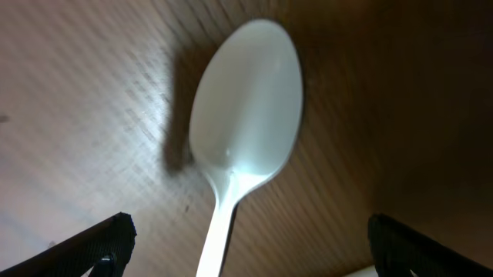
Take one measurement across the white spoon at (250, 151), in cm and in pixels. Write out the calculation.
Real span: about 3.7 cm
Opposite edges: (189, 138), (286, 160)
Span in the image = sqrt((286 - 189)^2 + (160 - 138)^2) = 99 px
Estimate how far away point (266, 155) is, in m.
0.09
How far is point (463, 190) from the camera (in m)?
0.09
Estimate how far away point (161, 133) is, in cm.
9.4
